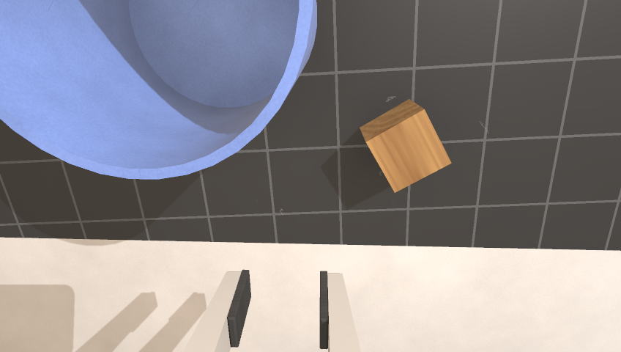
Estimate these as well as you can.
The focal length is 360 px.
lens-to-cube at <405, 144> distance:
0.16 m
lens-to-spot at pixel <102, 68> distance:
0.14 m
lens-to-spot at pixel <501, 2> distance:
0.17 m
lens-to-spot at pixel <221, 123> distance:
0.14 m
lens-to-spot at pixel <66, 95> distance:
0.11 m
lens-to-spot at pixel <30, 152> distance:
0.20 m
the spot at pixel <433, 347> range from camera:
0.24 m
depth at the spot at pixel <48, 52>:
0.11 m
